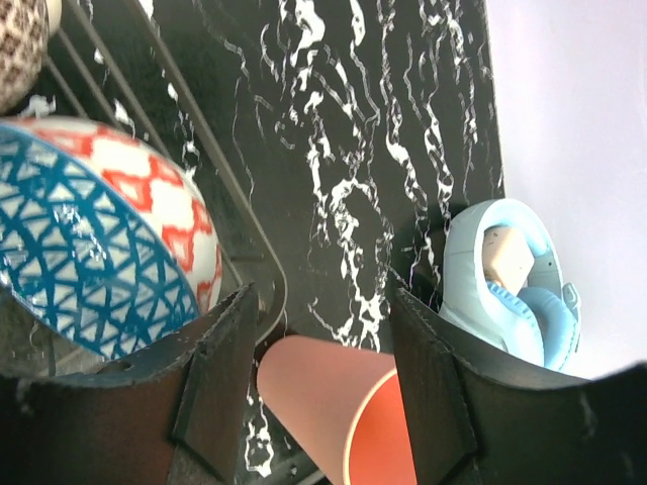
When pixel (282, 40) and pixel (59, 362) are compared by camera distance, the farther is pixel (282, 40).
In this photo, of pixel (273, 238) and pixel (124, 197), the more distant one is pixel (273, 238).
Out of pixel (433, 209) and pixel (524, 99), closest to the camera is pixel (433, 209).
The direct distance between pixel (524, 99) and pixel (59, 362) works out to 540 millimeters.
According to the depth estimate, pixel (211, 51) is 274 millimeters from the camera.
